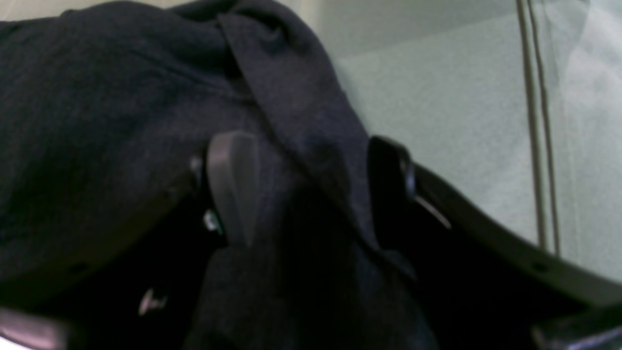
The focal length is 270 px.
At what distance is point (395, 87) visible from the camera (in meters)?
0.160

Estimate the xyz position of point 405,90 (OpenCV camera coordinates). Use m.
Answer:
(0.056, -0.051, 0.159)

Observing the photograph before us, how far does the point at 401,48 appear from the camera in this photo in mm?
166

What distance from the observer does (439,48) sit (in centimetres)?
16.4

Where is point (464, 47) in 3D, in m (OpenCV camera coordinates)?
(0.094, -0.079, 0.163)

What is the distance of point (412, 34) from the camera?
0.551 feet

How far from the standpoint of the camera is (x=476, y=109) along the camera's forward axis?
15.3 centimetres

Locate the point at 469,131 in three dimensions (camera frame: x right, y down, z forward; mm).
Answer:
(89, -25, 149)

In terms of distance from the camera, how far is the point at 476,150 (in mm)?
146

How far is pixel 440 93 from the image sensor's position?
0.514 ft

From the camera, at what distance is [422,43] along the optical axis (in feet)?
0.544

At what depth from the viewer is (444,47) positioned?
0.164 m
